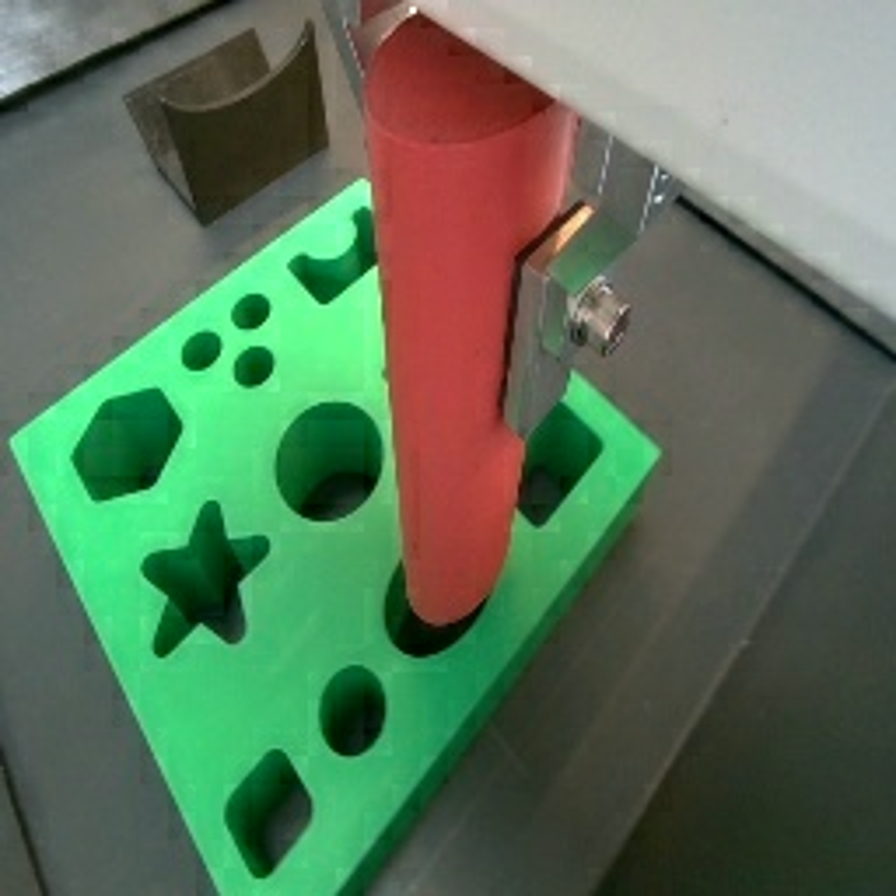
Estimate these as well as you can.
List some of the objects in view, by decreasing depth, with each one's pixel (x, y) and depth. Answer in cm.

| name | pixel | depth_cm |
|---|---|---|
| brown curved block | [222, 127] | 38.9 |
| green shape sorting board | [218, 498] | 25.6 |

